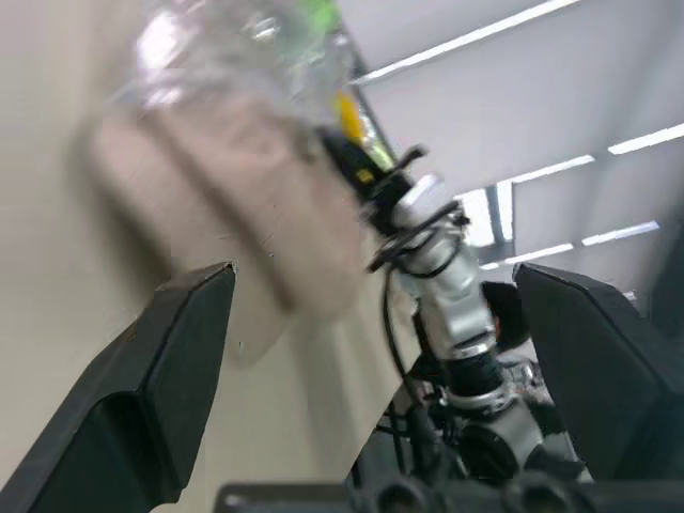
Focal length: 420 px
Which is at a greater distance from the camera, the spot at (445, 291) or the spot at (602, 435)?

the spot at (445, 291)

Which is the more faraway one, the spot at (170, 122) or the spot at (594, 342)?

the spot at (170, 122)

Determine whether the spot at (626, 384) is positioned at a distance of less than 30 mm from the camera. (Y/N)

N

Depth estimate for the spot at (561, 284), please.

85 mm

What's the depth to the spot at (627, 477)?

66 mm

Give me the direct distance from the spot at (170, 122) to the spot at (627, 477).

201 mm

